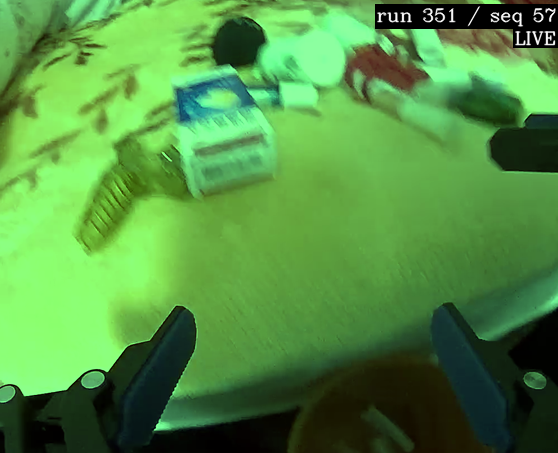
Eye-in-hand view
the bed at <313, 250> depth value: 16.8 centimetres
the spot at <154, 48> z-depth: 36.6 centimetres
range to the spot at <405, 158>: 19.5 centimetres
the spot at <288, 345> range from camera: 16.3 centimetres
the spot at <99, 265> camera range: 16.6 centimetres
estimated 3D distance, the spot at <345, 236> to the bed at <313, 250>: 1.8 centimetres
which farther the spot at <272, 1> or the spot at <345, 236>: The spot at <272, 1>
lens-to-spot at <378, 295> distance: 16.4 centimetres
